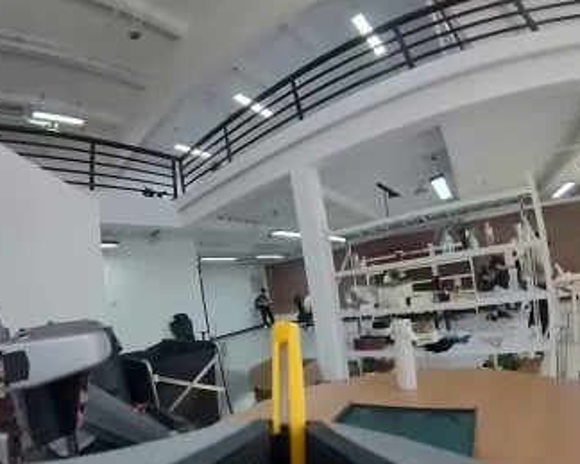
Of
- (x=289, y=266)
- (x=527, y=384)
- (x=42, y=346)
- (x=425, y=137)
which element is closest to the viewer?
(x=42, y=346)

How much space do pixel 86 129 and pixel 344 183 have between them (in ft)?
19.94

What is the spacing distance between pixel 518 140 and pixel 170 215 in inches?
199.21

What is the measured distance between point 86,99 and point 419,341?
25.244ft

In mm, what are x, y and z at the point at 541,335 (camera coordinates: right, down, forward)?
(2182, 790, 1704)

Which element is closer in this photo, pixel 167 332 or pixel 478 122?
pixel 478 122

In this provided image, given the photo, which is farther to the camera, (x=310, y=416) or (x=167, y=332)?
(x=167, y=332)

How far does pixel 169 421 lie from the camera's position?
66.8 cm

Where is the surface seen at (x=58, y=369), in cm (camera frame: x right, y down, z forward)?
(-17.4, 9.4, 14.6)

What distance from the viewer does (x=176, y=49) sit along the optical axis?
15.827 feet

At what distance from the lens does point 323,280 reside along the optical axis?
2693mm

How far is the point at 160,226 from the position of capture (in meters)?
3.97

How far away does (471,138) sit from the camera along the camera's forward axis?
2.87m

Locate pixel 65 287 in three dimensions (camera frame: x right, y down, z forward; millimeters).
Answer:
(-1553, 320, 1524)

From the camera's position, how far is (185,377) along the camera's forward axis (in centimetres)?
133.9

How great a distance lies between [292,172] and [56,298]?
2430 millimetres

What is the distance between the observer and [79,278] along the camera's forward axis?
1663mm

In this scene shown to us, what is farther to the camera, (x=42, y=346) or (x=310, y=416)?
(x=310, y=416)

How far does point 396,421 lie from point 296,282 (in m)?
5.88

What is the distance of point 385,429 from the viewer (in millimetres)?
358

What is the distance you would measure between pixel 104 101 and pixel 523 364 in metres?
8.47

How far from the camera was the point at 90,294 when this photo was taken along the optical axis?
1697 millimetres

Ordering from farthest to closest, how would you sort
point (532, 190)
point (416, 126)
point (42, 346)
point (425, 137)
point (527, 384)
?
1. point (425, 137)
2. point (416, 126)
3. point (532, 190)
4. point (527, 384)
5. point (42, 346)
